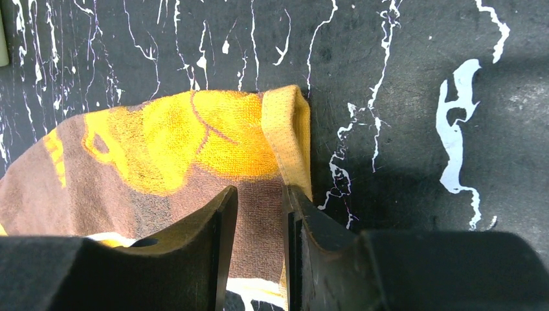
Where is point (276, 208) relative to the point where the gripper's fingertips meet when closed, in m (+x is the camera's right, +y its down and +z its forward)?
(0.009, 0.012, 0.013)

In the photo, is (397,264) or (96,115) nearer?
(397,264)

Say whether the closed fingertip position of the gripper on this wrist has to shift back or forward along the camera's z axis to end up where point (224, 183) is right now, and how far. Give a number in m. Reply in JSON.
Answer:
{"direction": "forward", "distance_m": 0.027}

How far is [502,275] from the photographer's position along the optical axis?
0.031 meters

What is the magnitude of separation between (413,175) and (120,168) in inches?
8.78

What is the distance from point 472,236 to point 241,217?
0.494 feet

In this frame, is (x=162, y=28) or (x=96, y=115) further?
(x=96, y=115)

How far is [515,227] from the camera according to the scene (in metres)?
0.106

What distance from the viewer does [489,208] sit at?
0.358 feet

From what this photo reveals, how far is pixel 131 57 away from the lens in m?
0.213

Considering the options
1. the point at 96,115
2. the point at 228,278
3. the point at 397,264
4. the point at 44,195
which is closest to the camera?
the point at 397,264

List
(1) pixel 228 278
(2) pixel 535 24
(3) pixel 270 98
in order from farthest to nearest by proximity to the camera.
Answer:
(1) pixel 228 278 → (3) pixel 270 98 → (2) pixel 535 24

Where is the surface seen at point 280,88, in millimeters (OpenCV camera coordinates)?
(3, -34, 137)

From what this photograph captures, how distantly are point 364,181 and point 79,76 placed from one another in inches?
10.61

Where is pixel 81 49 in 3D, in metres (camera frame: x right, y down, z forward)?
(-0.173, -0.098, 0.249)

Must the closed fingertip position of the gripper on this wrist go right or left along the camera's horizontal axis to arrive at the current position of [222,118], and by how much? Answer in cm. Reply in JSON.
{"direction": "left", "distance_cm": 2.3}

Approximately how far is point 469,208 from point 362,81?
6.9 centimetres

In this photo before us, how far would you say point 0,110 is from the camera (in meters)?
0.382

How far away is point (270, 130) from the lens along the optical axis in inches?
5.28

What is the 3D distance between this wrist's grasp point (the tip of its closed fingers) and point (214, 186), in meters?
0.045

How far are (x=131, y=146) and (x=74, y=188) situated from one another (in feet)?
0.382

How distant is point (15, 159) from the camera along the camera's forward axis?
384 millimetres

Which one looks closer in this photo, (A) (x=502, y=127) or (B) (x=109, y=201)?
(A) (x=502, y=127)

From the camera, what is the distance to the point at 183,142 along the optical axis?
7.34 inches

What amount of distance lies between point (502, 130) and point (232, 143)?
127 mm

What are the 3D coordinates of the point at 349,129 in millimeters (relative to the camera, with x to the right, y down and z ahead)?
(36, -14, 134)

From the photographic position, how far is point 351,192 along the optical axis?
0.138 meters
